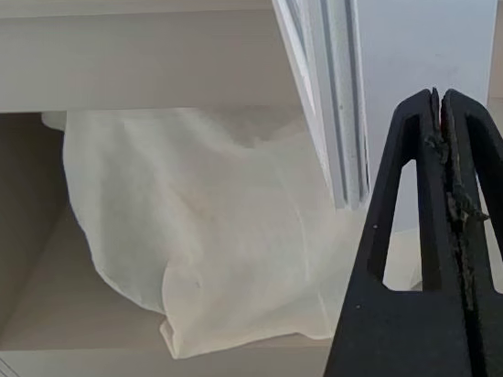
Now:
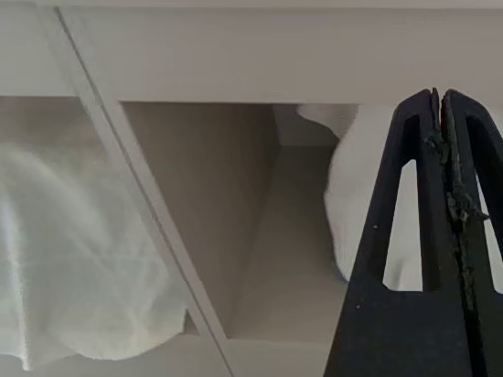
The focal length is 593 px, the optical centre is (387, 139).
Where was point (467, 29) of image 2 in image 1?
[40, 35]
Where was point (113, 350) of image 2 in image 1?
out of view
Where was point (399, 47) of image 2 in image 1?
out of view
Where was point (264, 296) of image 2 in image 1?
[41, 306]
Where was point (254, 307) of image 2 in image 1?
[28, 318]
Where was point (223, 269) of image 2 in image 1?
out of view
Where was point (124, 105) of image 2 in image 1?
out of view
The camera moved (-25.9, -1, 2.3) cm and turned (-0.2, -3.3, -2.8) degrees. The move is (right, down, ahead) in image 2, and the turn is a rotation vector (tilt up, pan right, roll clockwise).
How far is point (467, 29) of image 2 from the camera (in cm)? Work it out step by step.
Same point in image 1: (40, 35)
Lens distortion: small
Without the rotation = (40, 35) rotated by (0.2, 3.3, 2.8) degrees = (89, 21)
Parallax in x = 89 − 467 = -378 px
Pixels from centre = 89 − 387 = -298 px
Depth = (focal length × move right − pixels from centre × move ahead) / parallax = (593 × (-25.9) − (-298) × 2.3) / (-378) = (-15358.7 − (-685.4)) / (-378) = -14673.3 / (-378) = 38.8 cm
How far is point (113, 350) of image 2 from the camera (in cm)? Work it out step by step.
Same point in image 1: out of view, so can't triangulate
Estimated depth ≈ 74.3 cm
